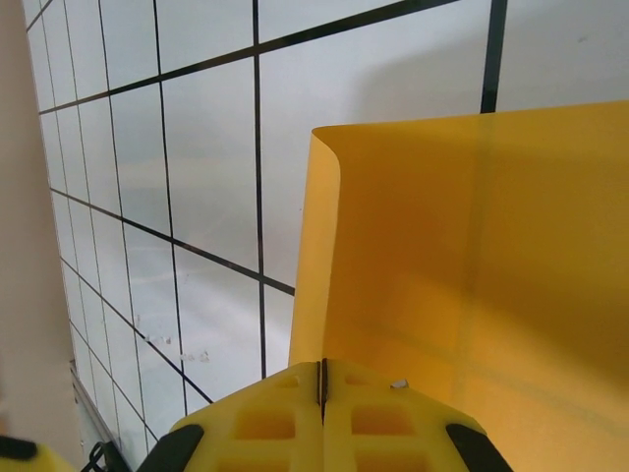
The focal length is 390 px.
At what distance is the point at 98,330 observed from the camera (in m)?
0.458

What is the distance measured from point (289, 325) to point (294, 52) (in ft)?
0.368

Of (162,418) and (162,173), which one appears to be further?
(162,418)

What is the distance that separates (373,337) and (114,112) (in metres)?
0.276

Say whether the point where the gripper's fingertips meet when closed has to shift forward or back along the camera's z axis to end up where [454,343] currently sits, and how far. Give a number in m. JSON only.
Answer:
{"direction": "forward", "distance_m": 0.020}

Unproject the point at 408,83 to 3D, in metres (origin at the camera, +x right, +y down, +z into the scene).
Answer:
(0.027, -0.046, 0.112)

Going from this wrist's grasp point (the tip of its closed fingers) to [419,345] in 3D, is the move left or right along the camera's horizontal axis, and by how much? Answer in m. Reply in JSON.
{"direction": "right", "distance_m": 0.031}

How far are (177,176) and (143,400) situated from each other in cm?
24.4

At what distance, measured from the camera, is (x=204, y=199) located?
213 millimetres

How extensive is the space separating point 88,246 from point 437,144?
42.6cm

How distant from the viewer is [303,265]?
0.159 metres

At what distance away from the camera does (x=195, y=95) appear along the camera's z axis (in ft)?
0.669

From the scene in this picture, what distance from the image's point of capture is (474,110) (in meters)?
0.100

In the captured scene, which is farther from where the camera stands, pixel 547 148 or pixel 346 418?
pixel 547 148

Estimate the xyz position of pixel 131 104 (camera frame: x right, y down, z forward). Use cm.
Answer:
(-12.9, -9.5, 27.2)

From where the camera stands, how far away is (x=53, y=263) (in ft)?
1.946

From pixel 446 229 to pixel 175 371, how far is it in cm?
25.0

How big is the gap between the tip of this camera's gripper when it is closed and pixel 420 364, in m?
0.044

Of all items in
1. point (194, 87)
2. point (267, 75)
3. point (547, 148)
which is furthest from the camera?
point (194, 87)

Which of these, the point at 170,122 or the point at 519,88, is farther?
the point at 170,122

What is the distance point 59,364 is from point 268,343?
622 millimetres

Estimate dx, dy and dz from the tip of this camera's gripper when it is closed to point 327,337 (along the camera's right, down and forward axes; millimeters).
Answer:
(3, 3, 57)

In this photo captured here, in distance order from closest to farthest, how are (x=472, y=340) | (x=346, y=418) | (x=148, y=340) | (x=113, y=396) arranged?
(x=346, y=418) → (x=472, y=340) → (x=148, y=340) → (x=113, y=396)

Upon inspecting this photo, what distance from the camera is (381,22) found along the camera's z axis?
11.5 centimetres

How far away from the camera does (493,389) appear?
0.107m

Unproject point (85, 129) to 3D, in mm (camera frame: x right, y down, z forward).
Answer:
(-218, -106, 367)

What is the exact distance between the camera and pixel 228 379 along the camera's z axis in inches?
8.91
